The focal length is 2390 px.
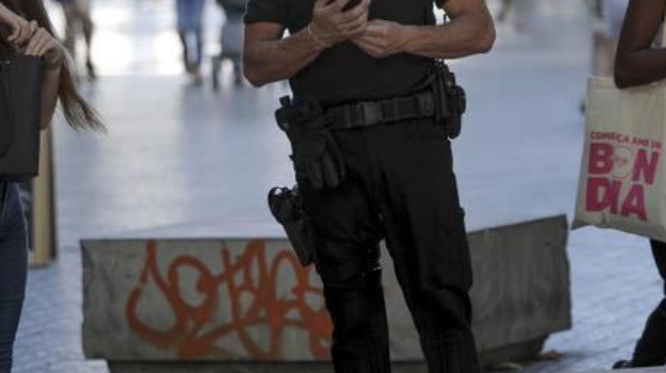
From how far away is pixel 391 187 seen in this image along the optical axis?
6.35 meters

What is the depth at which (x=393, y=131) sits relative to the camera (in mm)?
6330

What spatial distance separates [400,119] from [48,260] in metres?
5.52

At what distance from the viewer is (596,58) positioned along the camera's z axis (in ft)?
54.7

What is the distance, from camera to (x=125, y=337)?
861cm

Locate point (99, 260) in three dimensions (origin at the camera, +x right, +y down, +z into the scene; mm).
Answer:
(-842, 267, 8640)

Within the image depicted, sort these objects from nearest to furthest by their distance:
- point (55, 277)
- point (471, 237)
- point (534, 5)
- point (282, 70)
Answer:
point (282, 70) < point (471, 237) < point (55, 277) < point (534, 5)

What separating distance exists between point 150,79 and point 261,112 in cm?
384

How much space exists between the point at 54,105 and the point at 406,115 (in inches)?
36.4

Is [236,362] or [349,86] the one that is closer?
[349,86]

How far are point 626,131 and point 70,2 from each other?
14.4 meters

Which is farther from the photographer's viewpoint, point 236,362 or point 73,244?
point 73,244

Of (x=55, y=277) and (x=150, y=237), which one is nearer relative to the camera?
(x=150, y=237)

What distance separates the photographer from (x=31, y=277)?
36.8 ft

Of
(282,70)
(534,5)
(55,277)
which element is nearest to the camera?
(282,70)

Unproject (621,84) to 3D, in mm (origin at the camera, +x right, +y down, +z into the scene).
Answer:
(876, -309, 7248)

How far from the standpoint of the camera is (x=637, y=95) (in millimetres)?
7237

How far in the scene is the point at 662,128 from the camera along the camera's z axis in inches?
281

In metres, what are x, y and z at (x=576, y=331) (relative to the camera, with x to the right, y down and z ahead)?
(0.96, 0.57, 9.45)

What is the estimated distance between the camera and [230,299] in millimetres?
8509

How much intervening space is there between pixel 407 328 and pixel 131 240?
1069mm

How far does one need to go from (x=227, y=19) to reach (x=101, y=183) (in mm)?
6046

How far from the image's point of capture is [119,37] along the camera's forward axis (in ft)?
94.7
